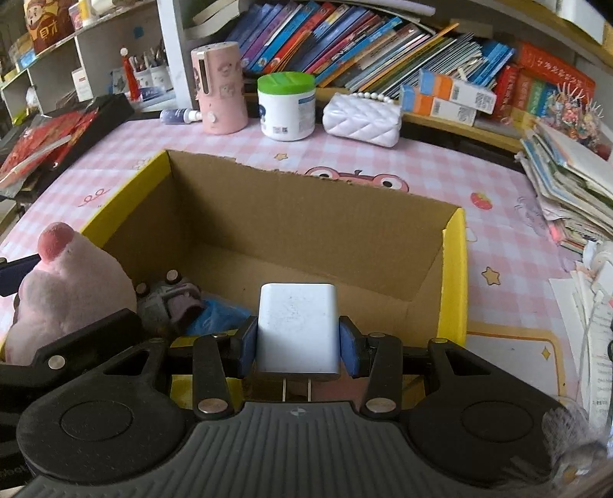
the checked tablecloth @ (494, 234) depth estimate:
314 millimeters
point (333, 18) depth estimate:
405 millimeters
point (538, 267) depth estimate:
274 millimeters
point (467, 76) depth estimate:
402 millimeters
